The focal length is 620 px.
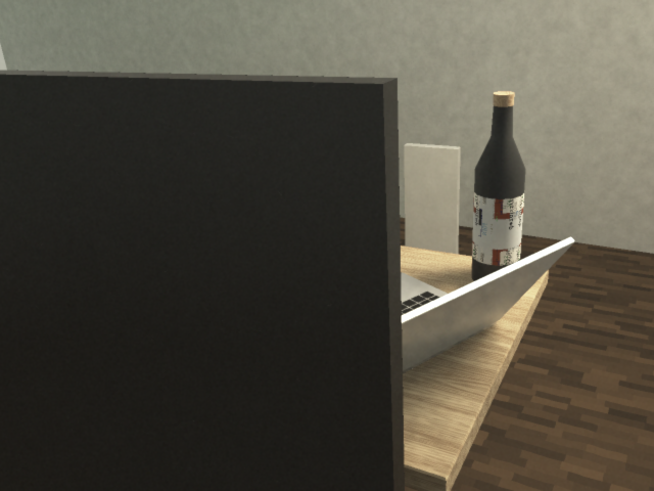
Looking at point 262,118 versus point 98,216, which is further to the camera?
point 98,216

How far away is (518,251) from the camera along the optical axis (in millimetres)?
985

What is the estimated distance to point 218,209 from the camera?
17.09 inches

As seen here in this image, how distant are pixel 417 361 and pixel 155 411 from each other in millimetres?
357

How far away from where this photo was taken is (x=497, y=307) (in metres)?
0.81

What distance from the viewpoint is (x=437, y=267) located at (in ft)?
3.54

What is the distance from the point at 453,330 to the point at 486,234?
0.824ft

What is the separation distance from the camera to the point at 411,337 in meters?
0.67

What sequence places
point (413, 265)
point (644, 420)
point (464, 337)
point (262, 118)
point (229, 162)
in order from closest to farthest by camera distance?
point (262, 118) < point (229, 162) < point (464, 337) < point (413, 265) < point (644, 420)

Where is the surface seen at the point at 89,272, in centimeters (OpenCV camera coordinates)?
(-20.2, 2.3, 53.4)

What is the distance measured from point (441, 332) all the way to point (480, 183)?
0.991 feet

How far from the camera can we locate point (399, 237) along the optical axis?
1.291 ft

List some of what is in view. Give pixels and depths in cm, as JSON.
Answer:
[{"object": "bottle", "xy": [498, 195], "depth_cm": 93.6}]

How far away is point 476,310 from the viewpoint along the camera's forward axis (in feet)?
2.46

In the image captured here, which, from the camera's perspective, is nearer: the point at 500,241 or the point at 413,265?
the point at 500,241

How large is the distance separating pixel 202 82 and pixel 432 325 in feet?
1.30

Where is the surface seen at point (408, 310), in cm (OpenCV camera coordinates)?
(12.1, 9.6, 92.2)

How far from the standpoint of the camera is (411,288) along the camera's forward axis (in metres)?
0.99
